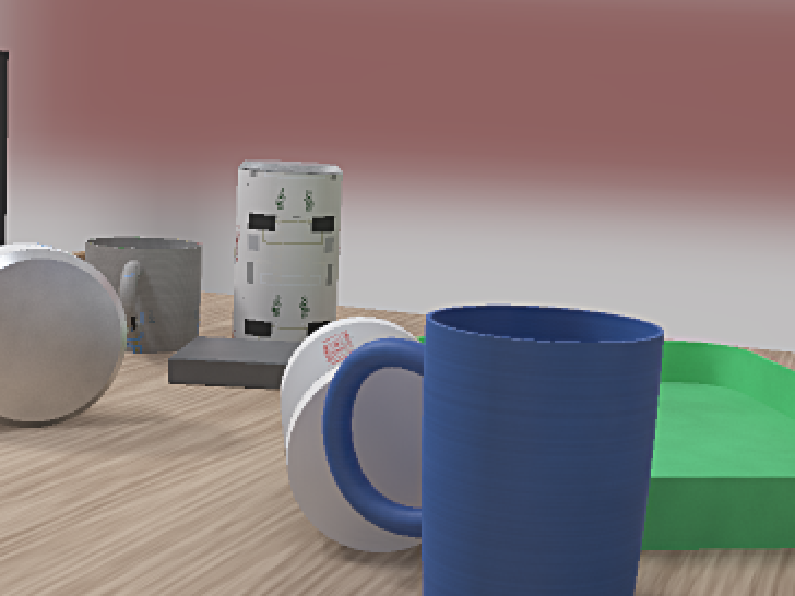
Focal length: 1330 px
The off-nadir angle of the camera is 82 deg.
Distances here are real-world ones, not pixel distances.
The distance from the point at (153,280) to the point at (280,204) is 9cm.
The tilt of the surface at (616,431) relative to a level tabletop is 89 deg.
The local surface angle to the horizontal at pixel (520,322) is 90 deg.
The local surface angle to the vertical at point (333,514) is 0 deg.
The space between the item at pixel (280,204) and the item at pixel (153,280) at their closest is 2cm.
